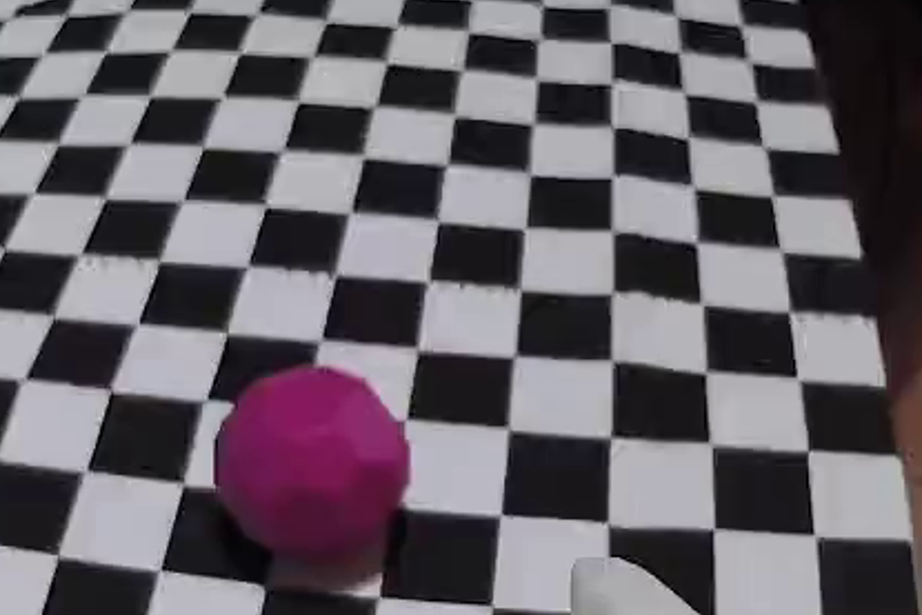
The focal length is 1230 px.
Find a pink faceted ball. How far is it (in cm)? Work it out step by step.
Position in the image: (314, 451)
Edges: (225, 419), (396, 505)
Apparent size = sqrt((396 - 225)^2 + (505 - 419)^2) = 191 px
Real size ≈ 3.2 cm
Depth = focal length * real size / apparent size = 1230 * 3.2 / 191 = 20.6 cm
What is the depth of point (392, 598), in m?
0.212
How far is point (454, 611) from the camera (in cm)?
21.1
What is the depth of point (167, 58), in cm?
31.6
